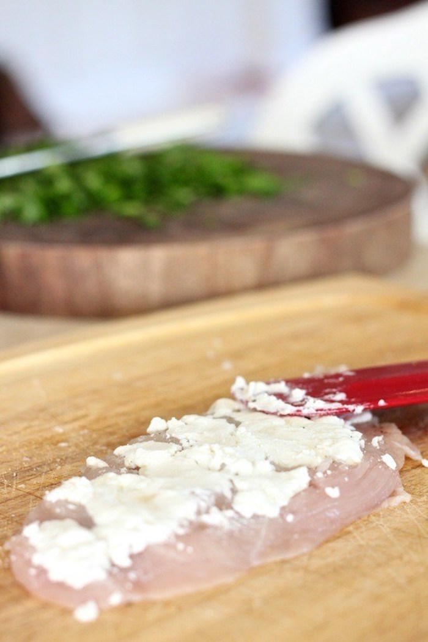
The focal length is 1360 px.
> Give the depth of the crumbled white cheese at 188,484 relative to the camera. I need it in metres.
0.509
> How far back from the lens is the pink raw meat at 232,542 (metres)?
0.493
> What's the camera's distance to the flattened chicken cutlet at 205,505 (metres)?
0.500
